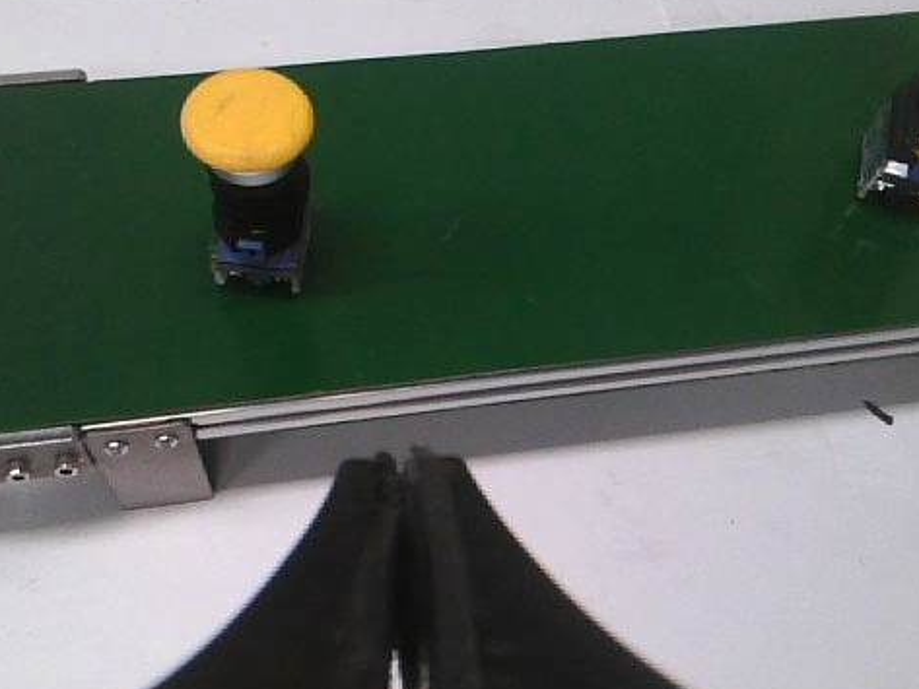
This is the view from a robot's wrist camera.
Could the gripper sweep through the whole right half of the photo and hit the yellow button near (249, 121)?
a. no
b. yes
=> a
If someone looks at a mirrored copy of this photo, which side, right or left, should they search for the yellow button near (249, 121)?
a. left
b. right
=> b
